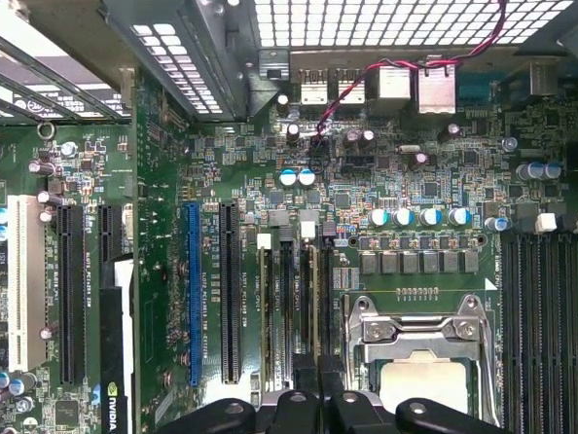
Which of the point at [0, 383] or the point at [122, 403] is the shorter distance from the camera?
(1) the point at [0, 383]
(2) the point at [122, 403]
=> 2
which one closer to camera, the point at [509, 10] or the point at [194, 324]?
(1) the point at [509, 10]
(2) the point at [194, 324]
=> 1
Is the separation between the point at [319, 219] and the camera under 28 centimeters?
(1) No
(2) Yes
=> 2
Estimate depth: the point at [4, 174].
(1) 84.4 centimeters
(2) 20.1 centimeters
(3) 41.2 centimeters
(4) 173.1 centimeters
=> 2
